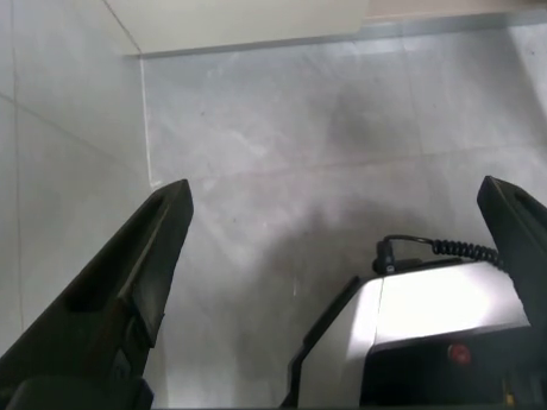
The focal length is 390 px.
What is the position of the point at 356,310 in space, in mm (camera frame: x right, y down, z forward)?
(111, 139, 500)

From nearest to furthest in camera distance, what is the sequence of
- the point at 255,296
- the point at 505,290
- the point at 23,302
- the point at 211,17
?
the point at 23,302 < the point at 505,290 < the point at 211,17 < the point at 255,296

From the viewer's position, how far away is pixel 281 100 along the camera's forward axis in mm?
814

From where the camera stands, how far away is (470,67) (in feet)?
2.656

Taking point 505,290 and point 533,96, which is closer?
point 505,290

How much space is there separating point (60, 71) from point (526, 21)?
0.890m

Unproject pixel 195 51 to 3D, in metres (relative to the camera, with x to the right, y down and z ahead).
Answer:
(-0.156, -0.316, 0.816)

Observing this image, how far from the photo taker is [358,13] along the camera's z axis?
2.161ft

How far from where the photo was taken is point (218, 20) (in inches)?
25.15

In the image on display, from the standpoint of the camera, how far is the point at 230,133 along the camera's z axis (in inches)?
31.91

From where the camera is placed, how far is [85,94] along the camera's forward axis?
57.3cm

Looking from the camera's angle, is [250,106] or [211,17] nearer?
[211,17]

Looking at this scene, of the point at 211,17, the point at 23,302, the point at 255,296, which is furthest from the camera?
the point at 255,296

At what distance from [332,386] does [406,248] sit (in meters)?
0.362

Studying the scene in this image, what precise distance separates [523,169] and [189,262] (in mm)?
726

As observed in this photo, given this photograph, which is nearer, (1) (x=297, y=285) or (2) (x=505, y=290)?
(2) (x=505, y=290)

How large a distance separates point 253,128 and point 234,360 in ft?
1.524

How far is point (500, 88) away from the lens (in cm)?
80.4

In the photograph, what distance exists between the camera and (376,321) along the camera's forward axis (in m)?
0.497

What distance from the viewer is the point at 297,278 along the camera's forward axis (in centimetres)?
77.3

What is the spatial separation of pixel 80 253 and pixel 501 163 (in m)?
0.796

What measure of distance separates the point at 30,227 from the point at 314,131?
541 mm

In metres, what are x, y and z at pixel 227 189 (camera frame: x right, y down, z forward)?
(-0.087, -0.032, 0.797)
